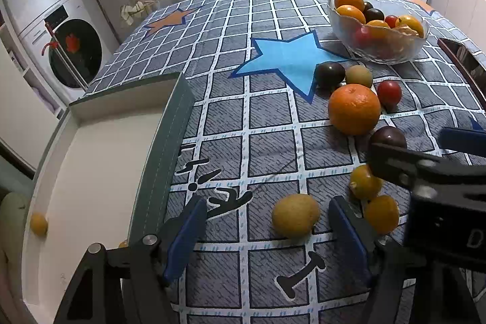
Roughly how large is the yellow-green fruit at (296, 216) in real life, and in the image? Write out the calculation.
Real span ≈ 2.7 cm
Edge pixels: (271, 216), (320, 216)
Span in pixels = 320 - 271 = 49 px
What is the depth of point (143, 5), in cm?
96.8
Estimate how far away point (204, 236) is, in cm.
11.8
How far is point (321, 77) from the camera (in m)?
0.167
